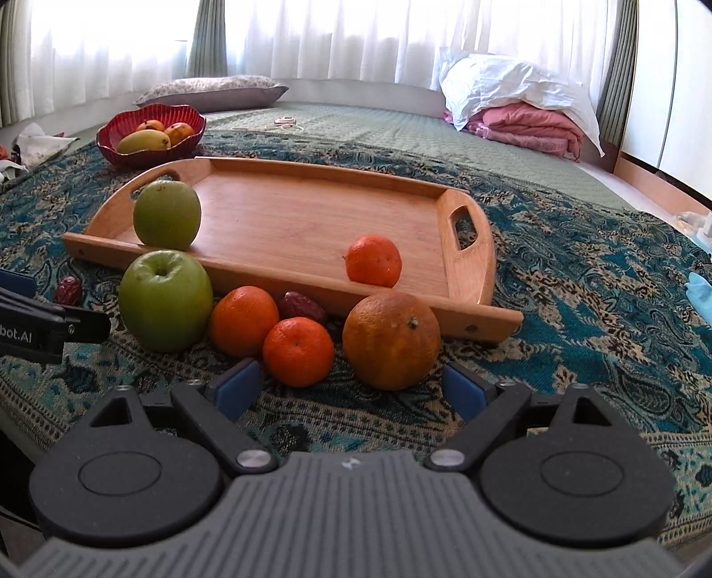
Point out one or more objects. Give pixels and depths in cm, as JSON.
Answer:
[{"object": "green apple", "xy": [166, 300], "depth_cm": 15.1}, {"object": "dull green fruit", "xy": [167, 214], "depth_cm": 21.1}, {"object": "wooden tray", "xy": [289, 209], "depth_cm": 32.7}, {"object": "red bowl", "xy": [111, 138], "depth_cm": 46.1}, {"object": "small tangerine", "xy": [374, 261], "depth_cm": 20.8}]

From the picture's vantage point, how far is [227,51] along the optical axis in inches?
56.84

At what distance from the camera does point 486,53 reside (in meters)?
1.276

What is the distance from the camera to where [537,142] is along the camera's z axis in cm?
112.8

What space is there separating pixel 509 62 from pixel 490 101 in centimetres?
26.5

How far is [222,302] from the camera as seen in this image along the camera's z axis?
0.573 ft

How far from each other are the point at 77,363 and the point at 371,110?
1.608 metres

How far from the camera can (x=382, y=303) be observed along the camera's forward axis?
0.166 meters

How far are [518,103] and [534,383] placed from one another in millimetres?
1372

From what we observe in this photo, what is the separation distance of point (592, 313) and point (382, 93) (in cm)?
163.2

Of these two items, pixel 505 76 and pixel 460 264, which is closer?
pixel 460 264

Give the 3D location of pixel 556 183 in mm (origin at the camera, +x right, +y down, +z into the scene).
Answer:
(527, -256, 706)

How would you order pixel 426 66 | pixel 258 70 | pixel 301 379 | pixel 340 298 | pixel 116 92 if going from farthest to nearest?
pixel 258 70 > pixel 426 66 > pixel 116 92 > pixel 340 298 > pixel 301 379

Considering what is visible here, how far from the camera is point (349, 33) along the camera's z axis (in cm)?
135.3

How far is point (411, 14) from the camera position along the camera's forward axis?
48.46 inches

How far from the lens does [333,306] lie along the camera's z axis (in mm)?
204

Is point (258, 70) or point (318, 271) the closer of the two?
point (318, 271)

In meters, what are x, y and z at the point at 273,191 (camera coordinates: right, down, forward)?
(-0.090, -0.107, 0.368)
